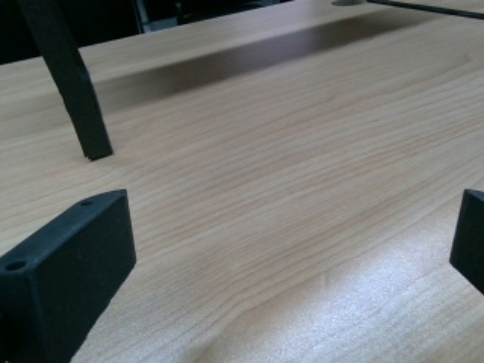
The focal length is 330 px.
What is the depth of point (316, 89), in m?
0.34
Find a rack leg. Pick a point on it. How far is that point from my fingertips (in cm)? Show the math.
Where the fingertips would meet: at (286, 203), depth: about 11.4 cm
Rack leg: at (74, 83), depth: about 23.3 cm
Ahead = object depth - fingertip depth = 23.3 - 11.4 = 11.9 cm
Right of the fingertips: about -14.1 cm
Down from the fingertips: about -7.7 cm
Straight-line distance = sqrt(ahead^2 + right^2 + down^2) = sqrt(11.9^2 + (-14.1)^2 + (-7.7)^2) = 20.0 cm
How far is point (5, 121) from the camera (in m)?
0.35
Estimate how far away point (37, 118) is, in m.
0.35
